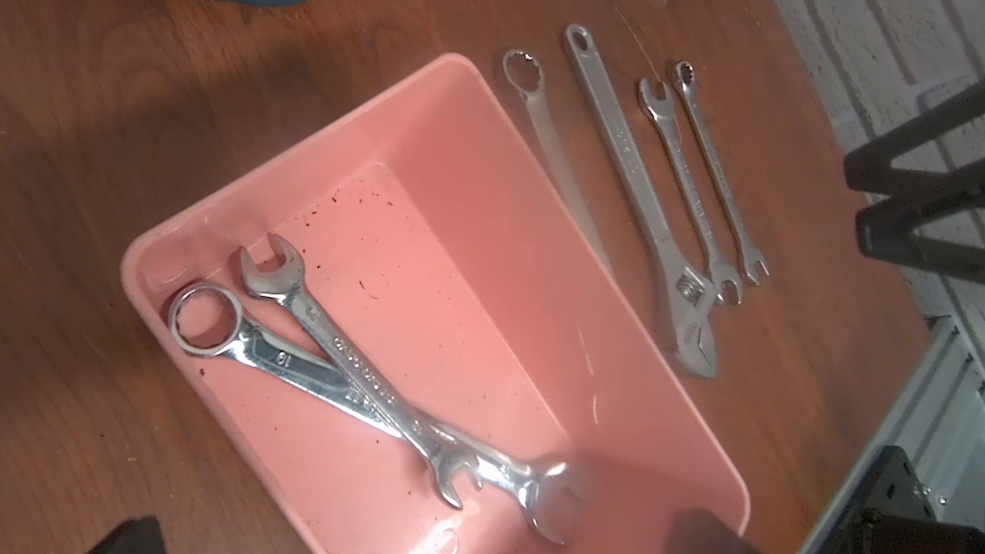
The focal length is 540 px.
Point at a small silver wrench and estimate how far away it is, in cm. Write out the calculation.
Location: (536, 103)
Endpoints: (513, 48), (605, 250)
Size in pixels = √((605 − 513)² + (250 − 48)²) = 222 px
True size ≈ 13.8 cm
Depth = focal length × true size / size in pixels = 540 × 13.8 / 222 = 33.6 cm
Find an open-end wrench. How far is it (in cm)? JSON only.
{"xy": [754, 263], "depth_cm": 42.3}
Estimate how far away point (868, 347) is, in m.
0.483
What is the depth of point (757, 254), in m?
0.425
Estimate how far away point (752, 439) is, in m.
0.374
